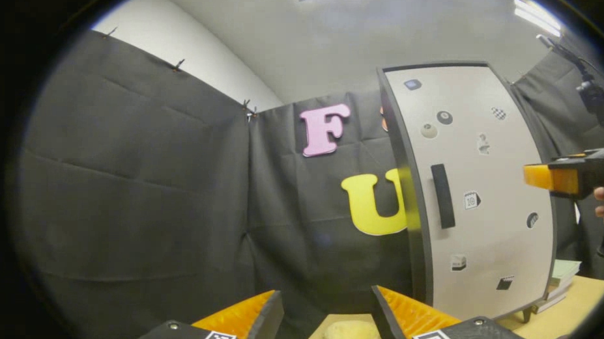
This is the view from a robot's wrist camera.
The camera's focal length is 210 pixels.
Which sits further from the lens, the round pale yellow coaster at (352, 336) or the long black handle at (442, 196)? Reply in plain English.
My answer is the round pale yellow coaster.
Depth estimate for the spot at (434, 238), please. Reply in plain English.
That's 31.9 centimeters.
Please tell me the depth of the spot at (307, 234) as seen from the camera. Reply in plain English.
Roughly 84.3 centimeters from the viewpoint.
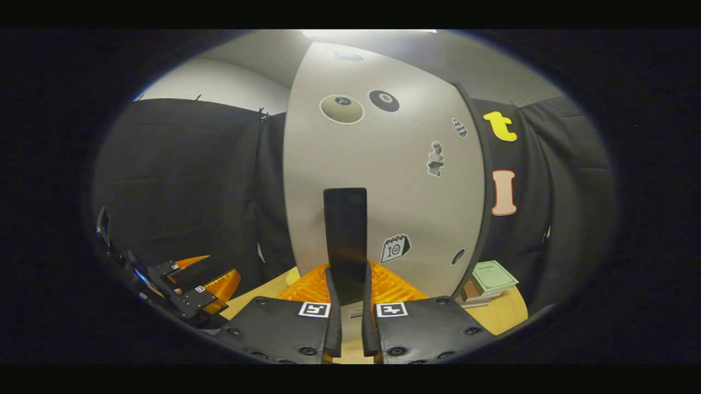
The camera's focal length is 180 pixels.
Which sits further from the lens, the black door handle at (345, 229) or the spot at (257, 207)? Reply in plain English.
My answer is the spot at (257, 207).
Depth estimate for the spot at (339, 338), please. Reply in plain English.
That's 5.8 centimeters.
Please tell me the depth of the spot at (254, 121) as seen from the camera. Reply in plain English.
Roughly 63.8 centimeters from the viewpoint.
